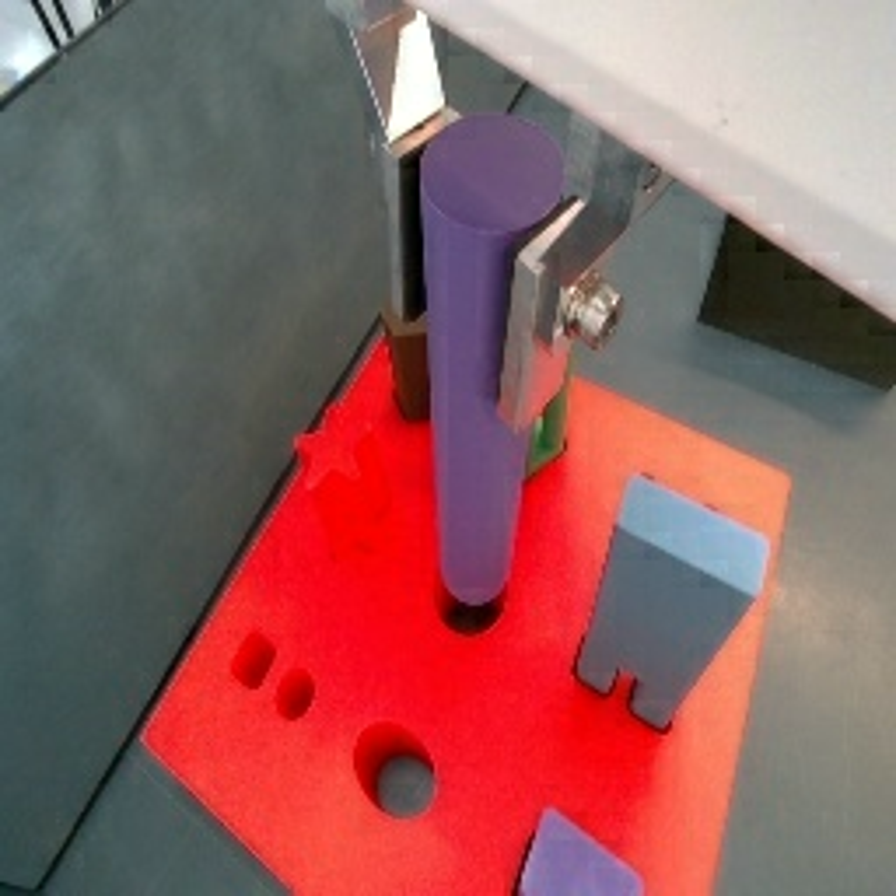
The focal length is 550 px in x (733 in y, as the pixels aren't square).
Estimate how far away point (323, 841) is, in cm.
22.1
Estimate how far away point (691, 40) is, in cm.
6.2
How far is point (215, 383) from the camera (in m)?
0.334
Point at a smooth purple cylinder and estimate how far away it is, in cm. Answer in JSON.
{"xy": [488, 183], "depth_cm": 12.1}
